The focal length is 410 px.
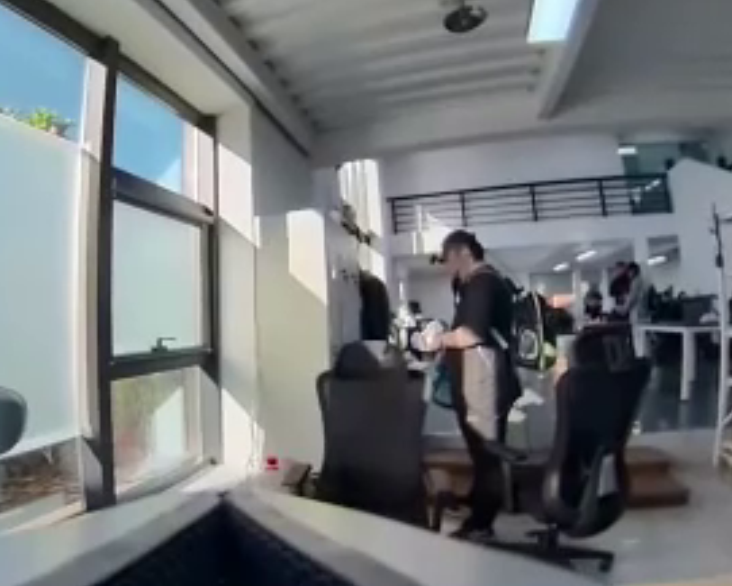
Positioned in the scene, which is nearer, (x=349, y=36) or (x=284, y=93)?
(x=349, y=36)

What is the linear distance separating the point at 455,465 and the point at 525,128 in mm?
2355

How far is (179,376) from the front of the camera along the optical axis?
2061 millimetres

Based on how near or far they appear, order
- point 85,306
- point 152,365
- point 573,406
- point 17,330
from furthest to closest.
1. point 152,365
2. point 573,406
3. point 85,306
4. point 17,330

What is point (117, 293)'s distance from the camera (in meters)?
1.518

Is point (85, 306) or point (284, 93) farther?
point (284, 93)

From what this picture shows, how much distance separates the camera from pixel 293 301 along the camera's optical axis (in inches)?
85.00

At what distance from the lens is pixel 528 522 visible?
227.1cm

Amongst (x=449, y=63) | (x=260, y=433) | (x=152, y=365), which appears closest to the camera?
(x=152, y=365)

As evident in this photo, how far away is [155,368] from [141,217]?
2.416 ft

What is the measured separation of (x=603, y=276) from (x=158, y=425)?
21.936 ft

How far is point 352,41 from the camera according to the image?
2205 mm

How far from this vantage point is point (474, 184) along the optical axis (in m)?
6.640

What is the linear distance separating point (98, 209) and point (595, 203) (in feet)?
23.066

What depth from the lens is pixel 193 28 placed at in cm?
159.6

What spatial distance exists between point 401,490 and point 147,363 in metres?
1.264

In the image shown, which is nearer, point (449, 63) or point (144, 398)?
point (144, 398)

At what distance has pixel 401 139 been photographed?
3.146 meters

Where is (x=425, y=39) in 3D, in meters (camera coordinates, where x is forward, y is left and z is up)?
(2.267, -0.423, 1.477)

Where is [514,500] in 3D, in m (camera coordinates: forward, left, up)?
(1.691, -0.669, -0.864)

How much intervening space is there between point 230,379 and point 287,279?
66.2cm

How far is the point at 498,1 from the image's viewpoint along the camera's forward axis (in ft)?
6.480

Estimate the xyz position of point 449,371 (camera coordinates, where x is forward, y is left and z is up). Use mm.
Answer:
(2281, -461, -420)
